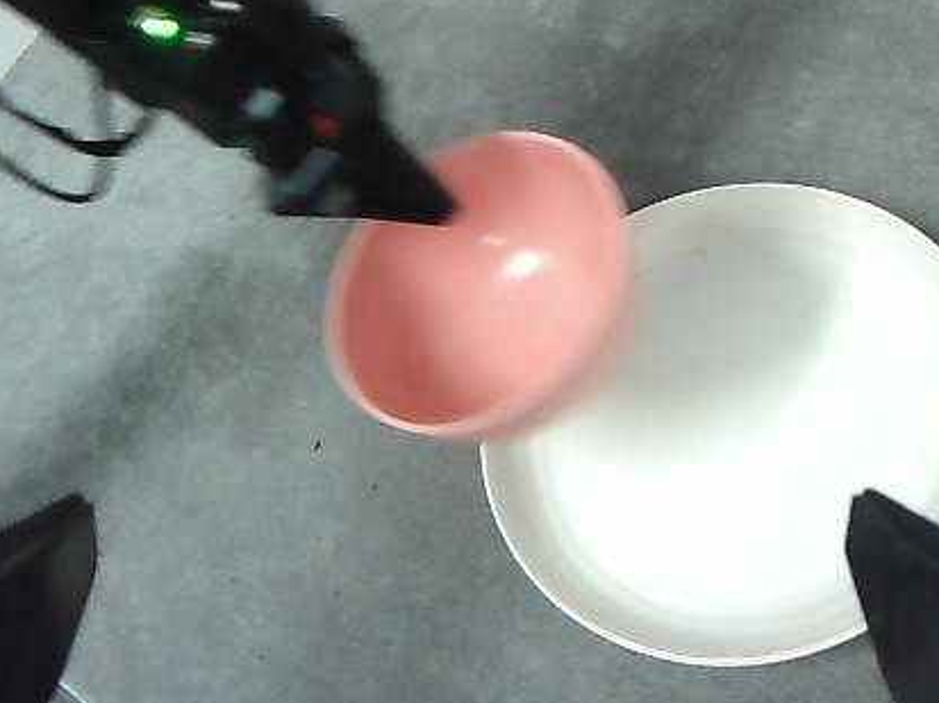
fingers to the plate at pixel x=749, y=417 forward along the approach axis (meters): 0.256
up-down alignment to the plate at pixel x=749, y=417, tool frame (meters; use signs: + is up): -0.127
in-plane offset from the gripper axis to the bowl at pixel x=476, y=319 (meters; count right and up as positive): 0.002, -0.101
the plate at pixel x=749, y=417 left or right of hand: right
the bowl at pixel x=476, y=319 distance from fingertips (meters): 0.311
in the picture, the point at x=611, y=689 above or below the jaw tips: below
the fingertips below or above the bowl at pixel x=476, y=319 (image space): below
